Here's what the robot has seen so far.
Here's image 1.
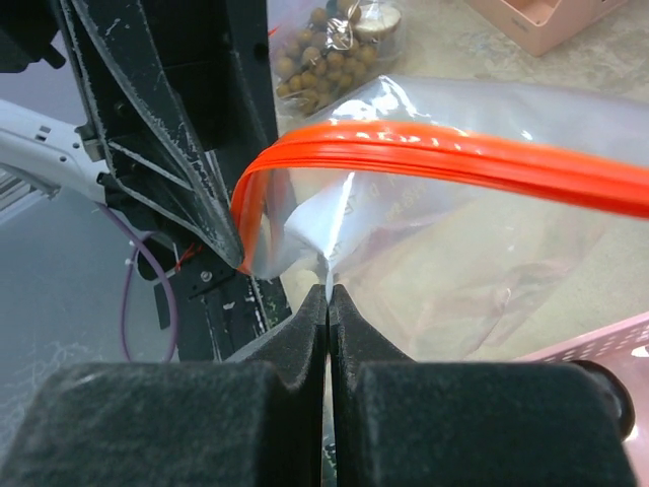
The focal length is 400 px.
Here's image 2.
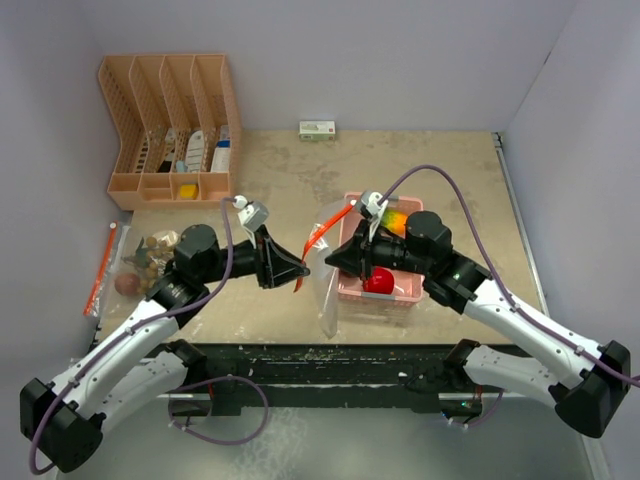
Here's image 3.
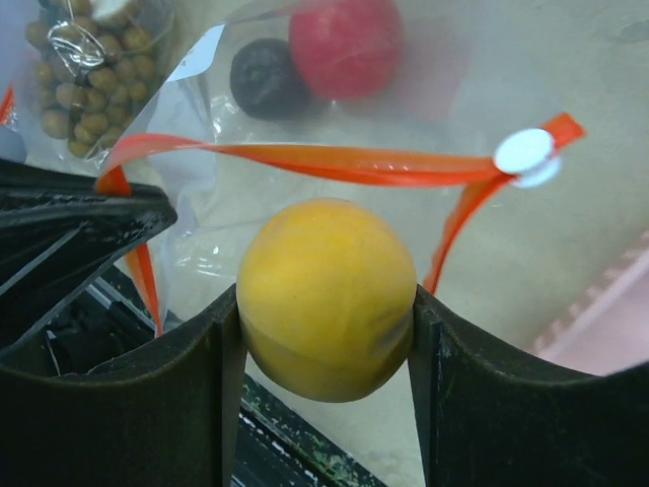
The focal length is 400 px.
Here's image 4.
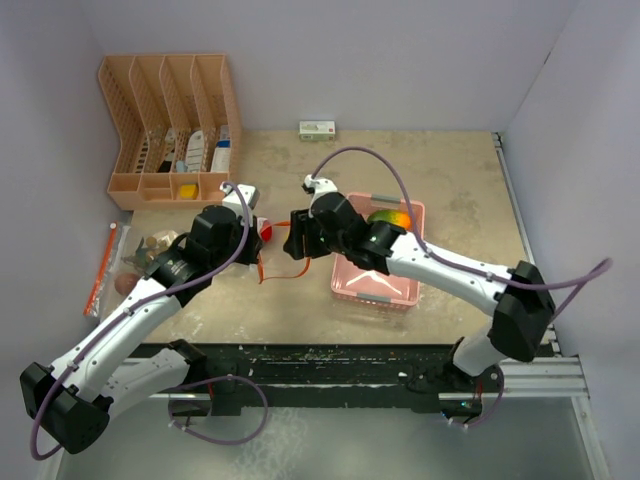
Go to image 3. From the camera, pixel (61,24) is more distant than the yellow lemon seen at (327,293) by 22 cm.
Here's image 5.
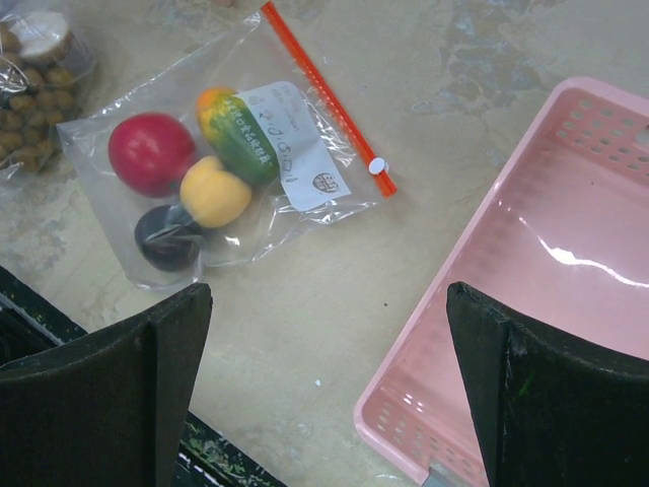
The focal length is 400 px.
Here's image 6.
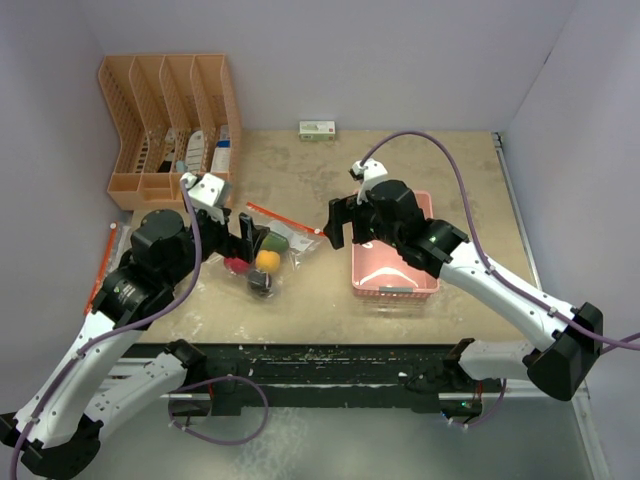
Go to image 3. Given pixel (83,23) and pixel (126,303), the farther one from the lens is pixel (126,303).
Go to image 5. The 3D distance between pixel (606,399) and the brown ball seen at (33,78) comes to 53 cm.
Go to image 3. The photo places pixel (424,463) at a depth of 11 cm.
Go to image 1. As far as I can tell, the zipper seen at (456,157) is 11 cm from the camera.
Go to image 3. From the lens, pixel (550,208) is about 27 cm away.
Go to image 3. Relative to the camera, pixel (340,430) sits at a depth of 34 cm.
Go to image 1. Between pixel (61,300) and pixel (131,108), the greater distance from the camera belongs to pixel (61,300).
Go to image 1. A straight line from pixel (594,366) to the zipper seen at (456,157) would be 25 cm long.
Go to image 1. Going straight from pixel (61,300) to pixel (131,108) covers 53 cm.
